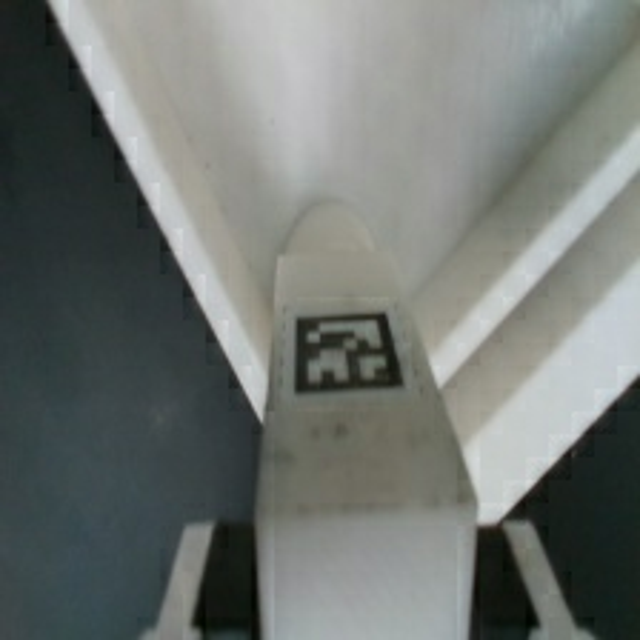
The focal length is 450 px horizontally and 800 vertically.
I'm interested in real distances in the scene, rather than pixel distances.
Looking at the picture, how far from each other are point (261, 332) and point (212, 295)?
0.020 metres

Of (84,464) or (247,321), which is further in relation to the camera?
(84,464)

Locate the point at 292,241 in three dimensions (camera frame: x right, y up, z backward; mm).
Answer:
(-10, 13, -142)

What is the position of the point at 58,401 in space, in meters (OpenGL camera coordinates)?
(-0.091, -0.017, -0.154)

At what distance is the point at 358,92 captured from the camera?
136 mm

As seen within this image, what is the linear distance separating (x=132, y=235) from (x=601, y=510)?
0.184 m

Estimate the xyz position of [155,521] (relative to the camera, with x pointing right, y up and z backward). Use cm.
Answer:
(-6.2, -4.3, -16.8)

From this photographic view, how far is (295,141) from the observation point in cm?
13.8

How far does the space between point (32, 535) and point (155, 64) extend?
0.360 feet

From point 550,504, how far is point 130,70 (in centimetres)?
16.9

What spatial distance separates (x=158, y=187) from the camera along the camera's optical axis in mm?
110

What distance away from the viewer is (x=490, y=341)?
139 millimetres

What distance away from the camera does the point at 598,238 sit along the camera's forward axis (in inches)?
5.22

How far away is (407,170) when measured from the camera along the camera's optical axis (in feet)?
0.465

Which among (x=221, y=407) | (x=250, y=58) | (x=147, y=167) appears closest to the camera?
(x=147, y=167)

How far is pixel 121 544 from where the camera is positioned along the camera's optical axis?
16.9 centimetres

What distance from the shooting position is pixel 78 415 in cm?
15.6

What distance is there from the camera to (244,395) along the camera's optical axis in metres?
0.159

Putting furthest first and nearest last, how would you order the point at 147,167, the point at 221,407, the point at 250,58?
1. the point at 221,407
2. the point at 250,58
3. the point at 147,167

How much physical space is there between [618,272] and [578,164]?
2.1 centimetres

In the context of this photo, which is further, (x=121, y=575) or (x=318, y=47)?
(x=121, y=575)

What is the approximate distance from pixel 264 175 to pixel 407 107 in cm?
4.5

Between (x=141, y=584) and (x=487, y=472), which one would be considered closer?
(x=487, y=472)
